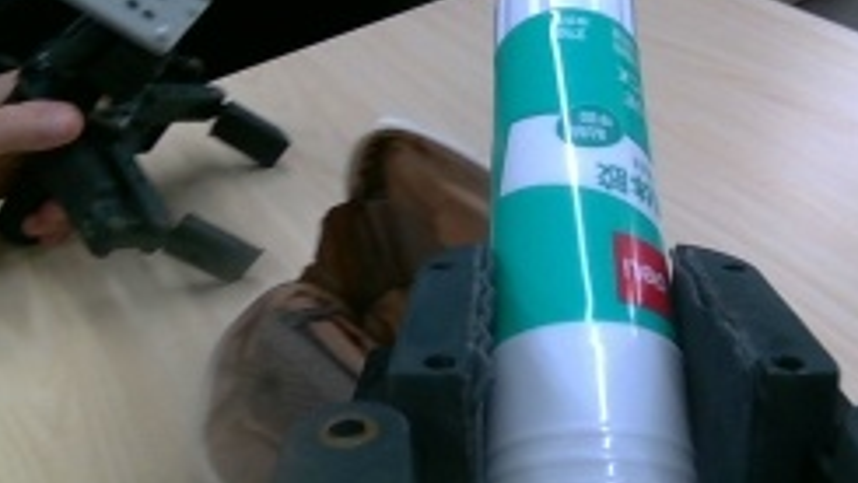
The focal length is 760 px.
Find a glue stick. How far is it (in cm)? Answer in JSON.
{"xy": [590, 467], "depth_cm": 8.2}
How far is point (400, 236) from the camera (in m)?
0.305
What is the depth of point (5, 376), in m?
0.335
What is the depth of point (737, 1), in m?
0.565
